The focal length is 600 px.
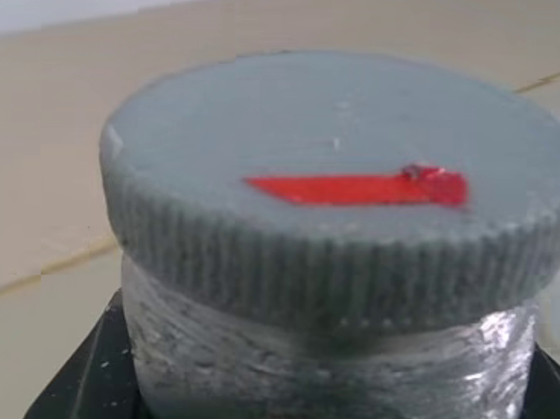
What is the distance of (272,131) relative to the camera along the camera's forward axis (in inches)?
2.41

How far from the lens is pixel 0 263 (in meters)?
0.21

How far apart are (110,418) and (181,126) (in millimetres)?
31

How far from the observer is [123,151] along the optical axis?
2.21 inches

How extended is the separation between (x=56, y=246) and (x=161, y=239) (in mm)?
192

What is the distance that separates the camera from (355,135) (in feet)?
0.20

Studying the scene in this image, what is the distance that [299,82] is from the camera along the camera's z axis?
0.231ft

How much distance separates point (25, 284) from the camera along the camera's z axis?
0.21 m

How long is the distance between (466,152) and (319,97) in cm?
1.7

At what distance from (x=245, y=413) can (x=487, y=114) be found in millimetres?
41

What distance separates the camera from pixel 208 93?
0.07m

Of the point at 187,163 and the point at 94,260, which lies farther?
the point at 94,260

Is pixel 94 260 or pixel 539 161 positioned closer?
pixel 539 161

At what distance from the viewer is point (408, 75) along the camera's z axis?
0.07m

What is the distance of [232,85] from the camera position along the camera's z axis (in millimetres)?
69

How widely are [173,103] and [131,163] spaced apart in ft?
0.04

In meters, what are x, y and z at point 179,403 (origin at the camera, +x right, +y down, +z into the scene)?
(-0.010, 0.020, 0.058)

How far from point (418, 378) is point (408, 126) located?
26 mm

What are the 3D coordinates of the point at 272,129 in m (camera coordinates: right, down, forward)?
(-0.001, -0.008, 0.062)

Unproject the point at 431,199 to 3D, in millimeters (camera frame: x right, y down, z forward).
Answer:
(13, -1, 54)
